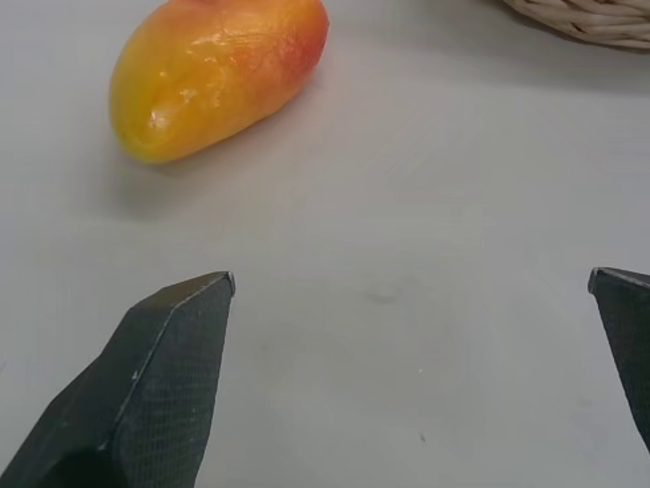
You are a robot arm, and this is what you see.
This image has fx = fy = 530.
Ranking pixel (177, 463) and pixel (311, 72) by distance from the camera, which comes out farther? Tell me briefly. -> Pixel (311, 72), by depth.
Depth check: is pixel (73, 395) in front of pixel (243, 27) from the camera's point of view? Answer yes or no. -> yes
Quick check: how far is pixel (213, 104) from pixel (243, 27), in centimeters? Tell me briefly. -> Looks like 3.5 centimeters.
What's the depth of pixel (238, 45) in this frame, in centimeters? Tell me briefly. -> 20.2 centimeters.
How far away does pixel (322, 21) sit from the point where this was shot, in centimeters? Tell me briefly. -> Looks like 23.1 centimeters.
